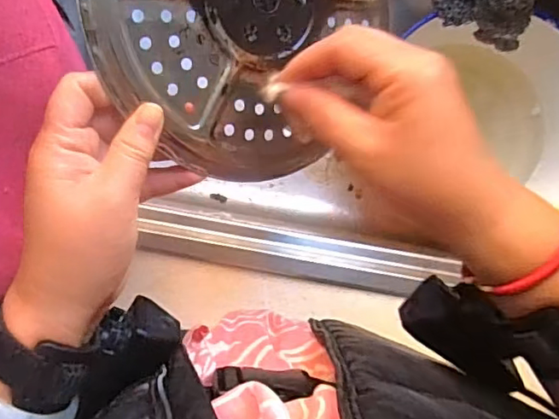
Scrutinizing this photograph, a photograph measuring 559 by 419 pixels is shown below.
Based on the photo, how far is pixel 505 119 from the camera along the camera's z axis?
2.361 feet

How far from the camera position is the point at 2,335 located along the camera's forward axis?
0.250 m

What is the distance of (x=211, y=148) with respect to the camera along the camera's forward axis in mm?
294

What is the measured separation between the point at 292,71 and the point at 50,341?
0.177 metres

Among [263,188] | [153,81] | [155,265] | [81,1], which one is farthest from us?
[263,188]

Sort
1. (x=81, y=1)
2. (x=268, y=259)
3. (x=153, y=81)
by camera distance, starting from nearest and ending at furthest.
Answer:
1. (x=81, y=1)
2. (x=153, y=81)
3. (x=268, y=259)

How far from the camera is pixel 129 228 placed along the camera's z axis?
0.256m

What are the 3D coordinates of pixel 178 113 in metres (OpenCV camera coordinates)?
(-0.054, -0.051, 0.279)

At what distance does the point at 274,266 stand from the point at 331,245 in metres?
0.057

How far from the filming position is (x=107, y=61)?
10.06 inches

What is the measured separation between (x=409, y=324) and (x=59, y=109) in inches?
8.74

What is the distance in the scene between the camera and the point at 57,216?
0.799 ft

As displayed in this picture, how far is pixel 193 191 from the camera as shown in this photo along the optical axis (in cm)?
68.2

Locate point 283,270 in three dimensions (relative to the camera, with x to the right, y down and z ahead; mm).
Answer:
(1, 52, 498)

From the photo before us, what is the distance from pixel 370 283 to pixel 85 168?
30.9 cm

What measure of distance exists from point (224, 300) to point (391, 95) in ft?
0.894

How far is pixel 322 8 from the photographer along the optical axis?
32.0 centimetres

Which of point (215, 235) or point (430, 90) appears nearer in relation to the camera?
point (430, 90)

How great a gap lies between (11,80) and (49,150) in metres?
0.153

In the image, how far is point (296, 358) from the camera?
1.181 ft

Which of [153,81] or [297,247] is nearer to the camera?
[153,81]

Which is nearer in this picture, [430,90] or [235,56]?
[430,90]

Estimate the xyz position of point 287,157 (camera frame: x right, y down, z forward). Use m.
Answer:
(0.003, -0.032, 0.324)
